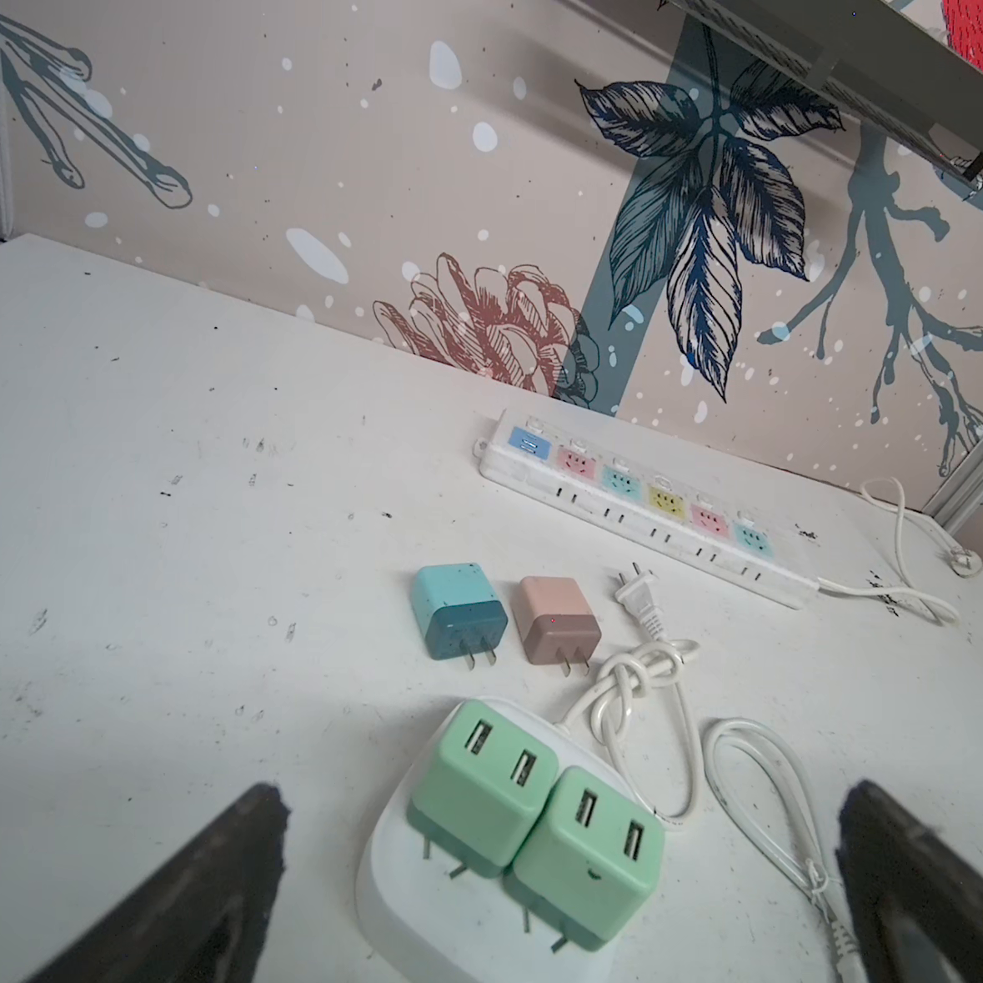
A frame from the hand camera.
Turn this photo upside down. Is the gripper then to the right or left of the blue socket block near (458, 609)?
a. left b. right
a
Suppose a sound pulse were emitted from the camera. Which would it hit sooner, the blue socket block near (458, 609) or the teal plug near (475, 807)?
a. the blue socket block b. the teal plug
b
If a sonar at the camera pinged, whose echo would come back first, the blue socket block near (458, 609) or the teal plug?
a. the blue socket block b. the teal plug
b
